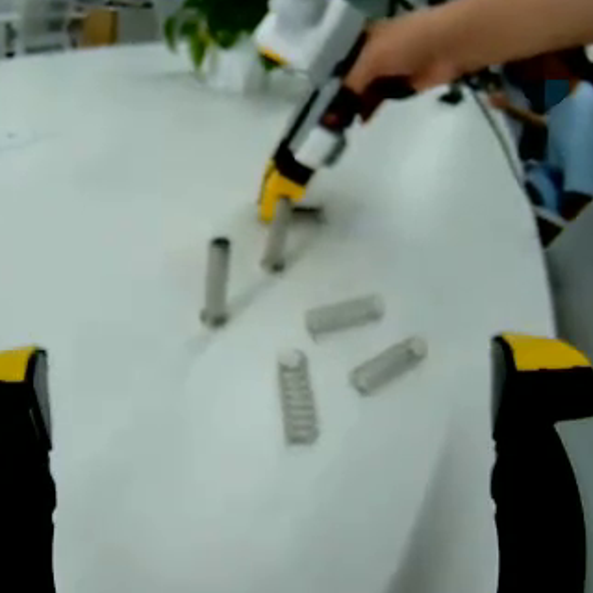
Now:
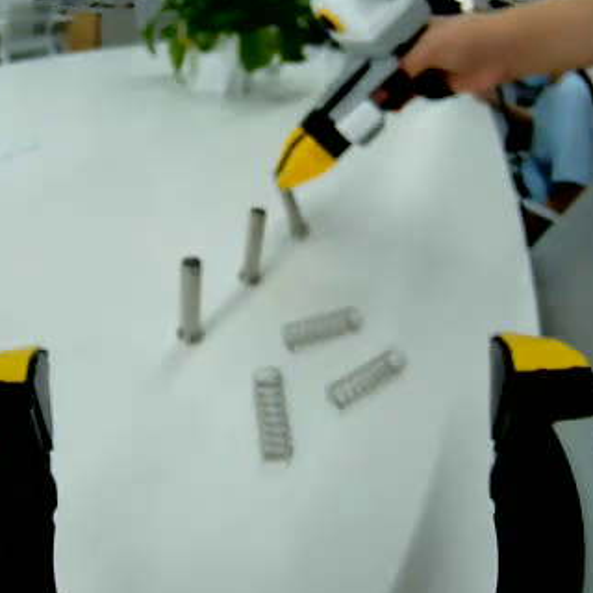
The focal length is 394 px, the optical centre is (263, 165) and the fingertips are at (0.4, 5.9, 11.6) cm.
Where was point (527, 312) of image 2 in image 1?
[542, 308]
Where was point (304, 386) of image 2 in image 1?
[327, 371]
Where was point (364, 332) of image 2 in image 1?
[385, 321]
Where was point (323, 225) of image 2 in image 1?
[343, 218]
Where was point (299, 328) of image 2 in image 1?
[322, 315]
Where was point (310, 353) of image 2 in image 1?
[332, 339]
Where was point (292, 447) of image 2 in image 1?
[316, 431]
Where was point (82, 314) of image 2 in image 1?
[100, 298]
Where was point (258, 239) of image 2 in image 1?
[283, 229]
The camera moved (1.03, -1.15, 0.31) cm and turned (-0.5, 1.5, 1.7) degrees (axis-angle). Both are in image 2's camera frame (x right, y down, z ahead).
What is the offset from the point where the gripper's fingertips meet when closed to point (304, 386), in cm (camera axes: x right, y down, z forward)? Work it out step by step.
Same point in image 1: (327, 371)
Lens distortion: too large to triangulate
Depth by eye: about 19.6 cm
Right of the camera: about 2.3 cm
Down from the camera: about 12.4 cm
From the fingertips = (right, down, depth) - fingertips = (2.3, 12.4, 19.6) - (0.4, 5.9, 11.6) = (1.9, 6.5, 8.0) cm
Between the fingers? no
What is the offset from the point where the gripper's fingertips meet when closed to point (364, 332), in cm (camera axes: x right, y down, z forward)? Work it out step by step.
Same point in image 1: (385, 321)
Lens distortion: large, but it mostly cancels out here
With the camera's turn undone = (385, 321) rotated by (0.5, -1.5, -1.7) degrees = (378, 312)
Parallax in y = 312 - 332 = -20 px
Pixels from centre = 312 - 165 = 147 px
Depth = (focal length * move down - pixels from centre * move ahead) / parallax = (394 * (-1.15) - 147 * 0.31) / (-20) = (-453.1 - 45.57) / (-20) = -498.67 / (-20) = 24.9 cm
Right of the camera: about 7.0 cm
Down from the camera: about 11.5 cm
From the fingertips = (right, down, depth) - fingertips = (7.0, 11.5, 24.9) - (0.4, 5.9, 11.6) = (6.6, 5.6, 13.3) cm
Between the fingers? no
